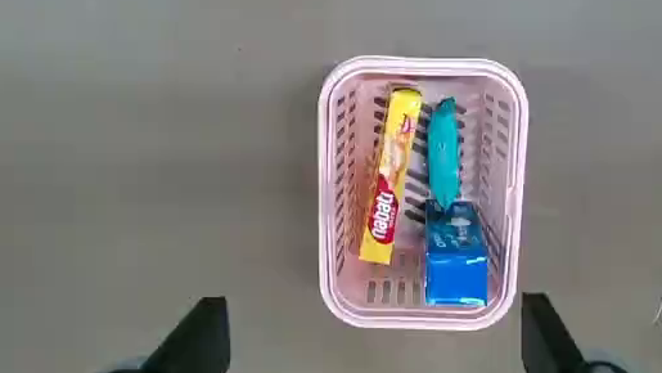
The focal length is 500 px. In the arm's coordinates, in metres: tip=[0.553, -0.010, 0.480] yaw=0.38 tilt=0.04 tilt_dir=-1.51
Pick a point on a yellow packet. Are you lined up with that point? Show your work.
Yellow packet: pixel (390, 175)
Going straight down, the gripper lands at: (404, 120)
Offset right in the image ≈ -0.016 m
Offset up in the image ≈ -0.061 m
Image right, in the arm's axes = (cos(yaw), sin(yaw)) = (cos(0.38), sin(0.38)) = (0.929, 0.371)
Image up, in the arm's axes = (-sin(yaw), cos(yaw)) = (-0.371, 0.929)
Move = offset right × image right + offset up × image up = -0.016 × (0.929, 0.371) + (-0.061) × (-0.371, 0.929) = (0.008, -0.063) m
Goal = tip + move = (0.553, -0.010) + (0.008, -0.063) = (0.561, -0.073) m
Length of the move = √(0.008² + (-0.063)²) = 0.064 m
Lined up (within 0.02 m)? 0.064 ≥ 0.02, so no
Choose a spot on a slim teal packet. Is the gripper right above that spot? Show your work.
Slim teal packet: pixel (442, 148)
Going straight down, the gripper lands at: (404, 120)
Offset right in the image ≈ 0.044 m
Offset up in the image ≈ -0.043 m
Image right, in the arm's axes = (cos(yaw), sin(yaw)) = (cos(0.38), sin(0.38)) = (0.929, 0.371)
Image up, in the arm's axes = (-sin(yaw), cos(yaw)) = (-0.371, 0.929)
Move = offset right × image right + offset up × image up = 0.044 × (0.929, 0.371) + (-0.043) × (-0.371, 0.929) = (0.057, -0.024) m
Goal = tip + move = (0.553, -0.010) + (0.057, -0.024) = (0.610, -0.034) m
Length of the move = √(0.057² + (-0.024)²) = 0.062 m
Lined up (within 0.02 m)? 0.062 ≥ 0.02, so no
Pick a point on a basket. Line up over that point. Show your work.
Basket: pixel (418, 64)
Going straight down, the gripper lands at: (404, 120)
Offset right in the image ≈ 0.014 m
Offset up in the image ≈ 0.060 m
Image right, in the arm's axes = (cos(yaw), sin(yaw)) = (cos(0.38), sin(0.38)) = (0.929, 0.371)
Image up, in the arm's axes = (-sin(yaw), cos(yaw)) = (-0.371, 0.929)
Move = offset right × image right + offset up × image up = 0.014 × (0.929, 0.371) + 0.060 × (-0.371, 0.929) = (-0.009, 0.061) m
Goal = tip + move = (0.553, -0.010) + (-0.009, 0.061) = (0.544, 0.051) m
Length of the move = √((-0.009)² + 0.061²) = 0.062 m
Lined up before the move (within 0.02 m)? 0.062 ≥ 0.02, so no
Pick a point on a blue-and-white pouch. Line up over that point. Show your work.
Blue-and-white pouch: pixel (455, 257)
Going straight down, the gripper lands at: (404, 120)
Offset right in the image ≈ 0.051 m
Offset up in the image ≈ -0.124 m
Image right, in the arm's axes = (cos(yaw), sin(yaw)) = (cos(0.38), sin(0.38)) = (0.929, 0.371)
Image up, in the arm's axes = (-sin(yaw), cos(yaw)) = (-0.371, 0.929)
Move = offset right × image right + offset up × image up = 0.051 × (0.929, 0.371) + (-0.124) × (-0.371, 0.929) = (0.093, -0.096) m
Goal = tip + move = (0.553, -0.010) + (0.093, -0.096) = (0.646, -0.106) m
Length of the move = √(0.093² + (-0.096)²) = 0.134 m
Lined up before the move (within 0.02 m)? 0.134 ≥ 0.02, so no
